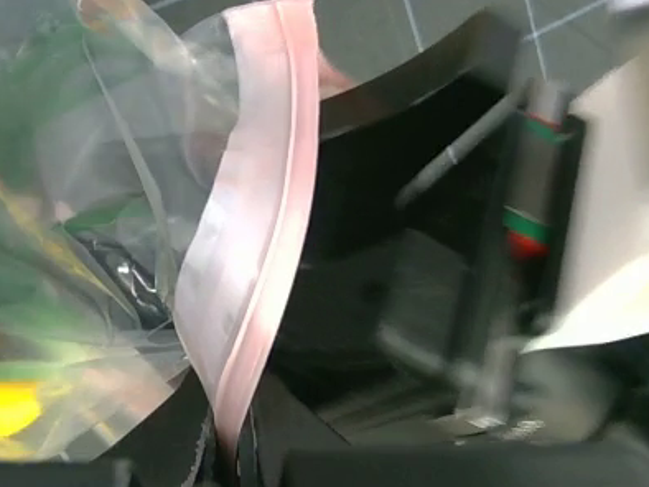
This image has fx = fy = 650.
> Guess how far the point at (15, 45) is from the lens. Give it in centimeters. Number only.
30.4
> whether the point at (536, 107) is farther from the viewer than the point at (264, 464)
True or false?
True.
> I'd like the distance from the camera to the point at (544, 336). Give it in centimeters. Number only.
12.6
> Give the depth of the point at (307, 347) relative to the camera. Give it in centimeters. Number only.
11.8
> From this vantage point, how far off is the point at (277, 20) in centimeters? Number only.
11.9
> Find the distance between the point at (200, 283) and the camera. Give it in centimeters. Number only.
11.7
